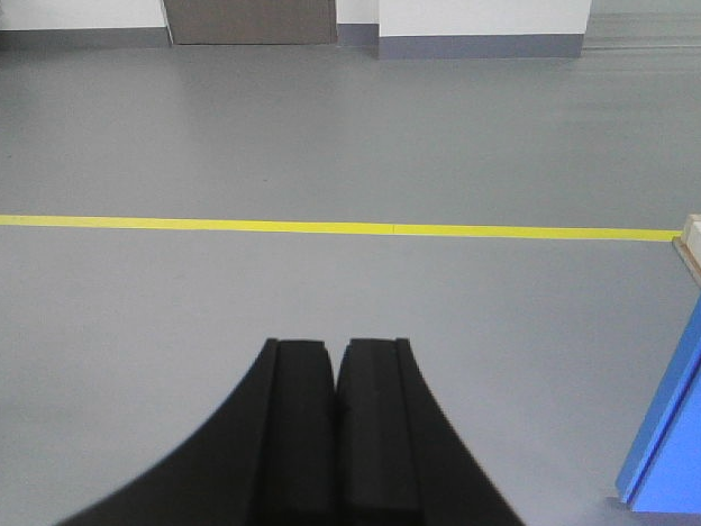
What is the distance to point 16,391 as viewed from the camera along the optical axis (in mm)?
1235

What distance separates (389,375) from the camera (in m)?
0.120

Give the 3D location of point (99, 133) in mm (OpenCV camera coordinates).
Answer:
(-1030, -533, 2252)

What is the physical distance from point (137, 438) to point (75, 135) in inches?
62.19

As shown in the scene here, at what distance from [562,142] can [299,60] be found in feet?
4.704

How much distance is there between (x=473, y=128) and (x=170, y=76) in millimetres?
1542

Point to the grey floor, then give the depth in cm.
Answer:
(331, 138), 210.7 cm

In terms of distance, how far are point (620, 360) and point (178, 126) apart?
1825mm

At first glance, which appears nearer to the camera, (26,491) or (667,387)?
(667,387)

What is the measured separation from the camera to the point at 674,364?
2.482 feet

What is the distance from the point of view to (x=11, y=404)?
120.8 centimetres

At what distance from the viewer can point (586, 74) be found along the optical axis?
8.053 ft

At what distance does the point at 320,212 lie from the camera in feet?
5.645

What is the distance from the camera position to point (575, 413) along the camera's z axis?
1.131 meters

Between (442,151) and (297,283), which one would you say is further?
(442,151)

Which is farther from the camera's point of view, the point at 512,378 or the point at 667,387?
the point at 512,378

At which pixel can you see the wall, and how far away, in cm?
(476, 11), 257.7 cm

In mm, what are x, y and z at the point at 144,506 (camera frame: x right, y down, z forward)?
(-29, 35, 81)

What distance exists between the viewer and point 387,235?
161.4cm
